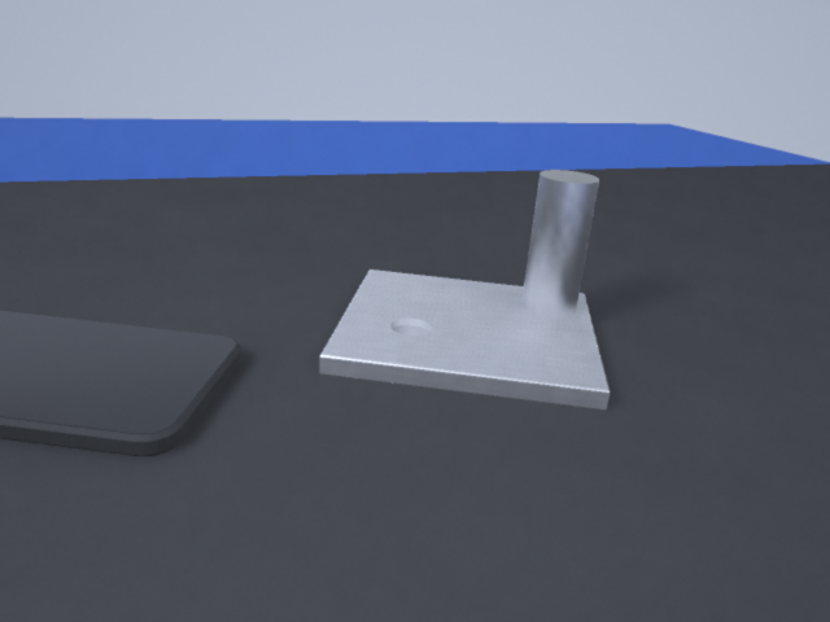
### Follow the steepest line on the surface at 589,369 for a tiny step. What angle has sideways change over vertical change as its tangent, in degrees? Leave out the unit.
90

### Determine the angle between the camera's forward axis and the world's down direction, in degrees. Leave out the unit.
66

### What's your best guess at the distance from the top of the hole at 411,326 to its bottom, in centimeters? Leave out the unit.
0.3

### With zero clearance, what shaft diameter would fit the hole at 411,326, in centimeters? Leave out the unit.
1.8

